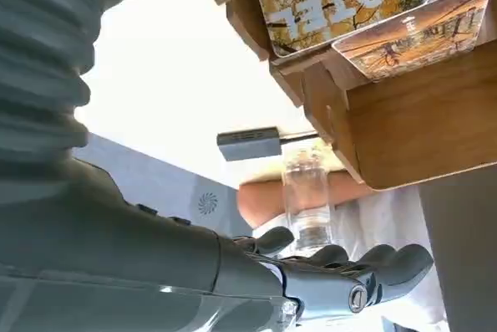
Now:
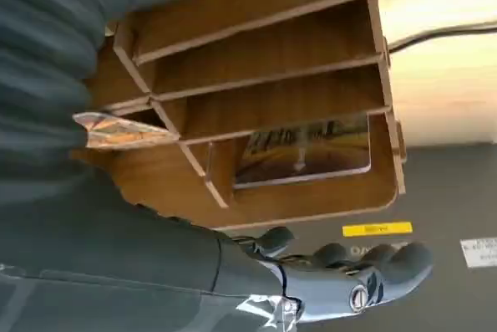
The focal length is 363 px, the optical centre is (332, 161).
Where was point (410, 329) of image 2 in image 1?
out of view
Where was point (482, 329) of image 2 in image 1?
out of view
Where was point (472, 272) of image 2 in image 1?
out of view
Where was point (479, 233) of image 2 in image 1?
out of view
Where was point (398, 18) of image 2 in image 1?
out of view
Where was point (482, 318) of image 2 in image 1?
out of view
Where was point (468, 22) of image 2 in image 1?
out of view
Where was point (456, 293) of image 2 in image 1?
out of view
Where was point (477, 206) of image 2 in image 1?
out of view
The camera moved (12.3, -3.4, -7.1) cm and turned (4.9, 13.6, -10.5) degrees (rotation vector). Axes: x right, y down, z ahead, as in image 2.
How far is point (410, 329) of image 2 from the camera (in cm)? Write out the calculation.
Same point in image 1: out of view, so can't triangulate
Estimated depth: about 32.3 cm
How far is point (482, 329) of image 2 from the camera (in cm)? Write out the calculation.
Same point in image 1: out of view, so can't triangulate
Estimated depth: about 32.0 cm
